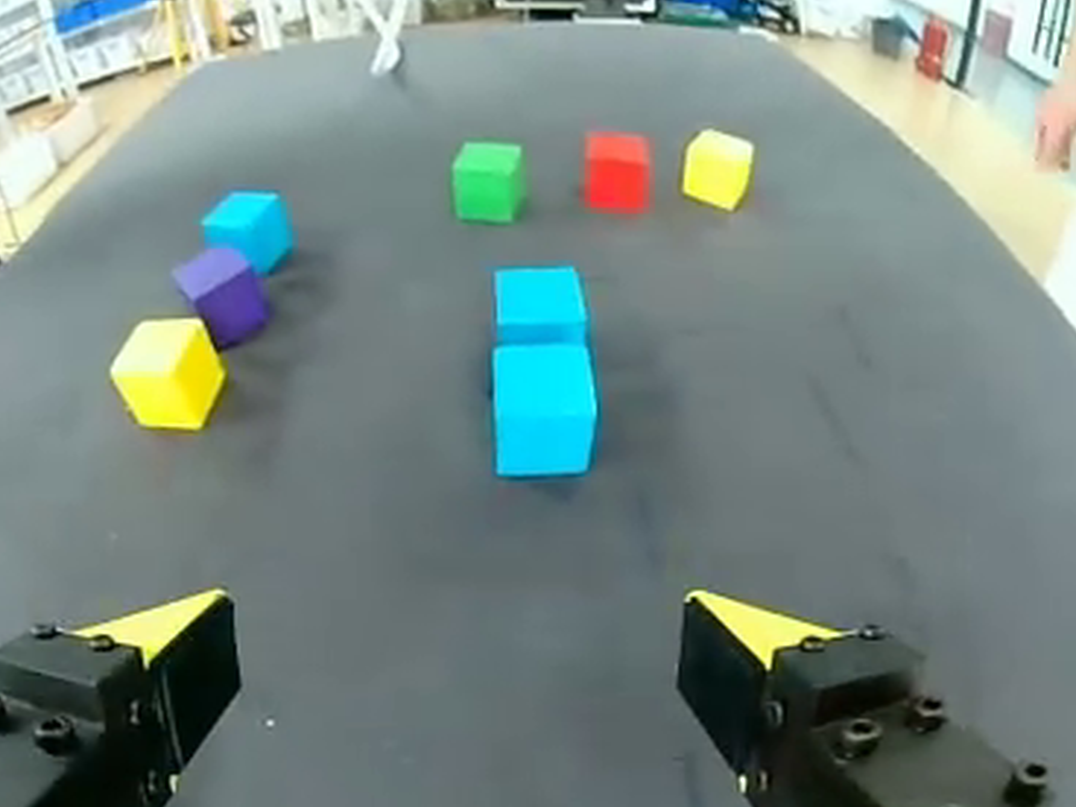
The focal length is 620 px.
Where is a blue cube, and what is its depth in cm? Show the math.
Position in the image: (542, 378)
Opposite edges: (546, 346), (546, 475)
Span in the image = 475 − 346 = 129 px
Physical span ≈ 4.1 cm
Distance from the camera = focal length × physical span ÷ span in the image = 620 × 4.1 ÷ 129 = 19.7 cm
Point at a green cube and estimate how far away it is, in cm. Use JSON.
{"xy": [492, 171], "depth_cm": 28.8}
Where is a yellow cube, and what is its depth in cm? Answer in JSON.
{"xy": [165, 369], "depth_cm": 20.0}
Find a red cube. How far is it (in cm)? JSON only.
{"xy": [615, 156], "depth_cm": 29.5}
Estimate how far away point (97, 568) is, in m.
0.177
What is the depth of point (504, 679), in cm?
15.2
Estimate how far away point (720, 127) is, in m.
0.391
